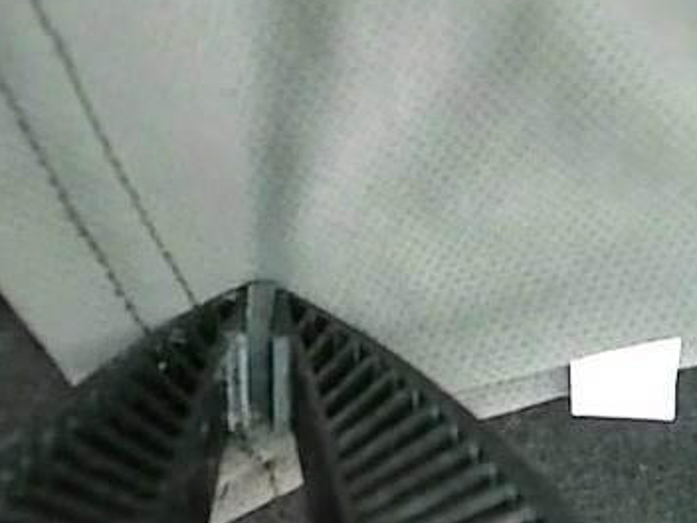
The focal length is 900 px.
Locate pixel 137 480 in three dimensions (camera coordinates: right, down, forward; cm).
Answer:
(-2.4, 2.5, 10.6)

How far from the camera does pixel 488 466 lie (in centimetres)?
10.9

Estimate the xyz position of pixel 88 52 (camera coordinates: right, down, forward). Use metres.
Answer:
(-0.037, -0.030, 0.127)

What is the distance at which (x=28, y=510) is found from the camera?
10.0cm

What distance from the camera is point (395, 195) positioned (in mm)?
144

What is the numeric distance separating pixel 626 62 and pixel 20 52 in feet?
0.301

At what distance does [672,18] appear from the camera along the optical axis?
14.0 cm

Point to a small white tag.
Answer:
[624, 383]

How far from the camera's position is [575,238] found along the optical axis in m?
0.152

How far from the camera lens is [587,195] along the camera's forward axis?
150mm

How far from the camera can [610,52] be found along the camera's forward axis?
139 mm

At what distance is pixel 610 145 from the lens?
0.147 metres

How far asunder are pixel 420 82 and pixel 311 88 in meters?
0.017

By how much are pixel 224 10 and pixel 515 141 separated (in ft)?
0.167
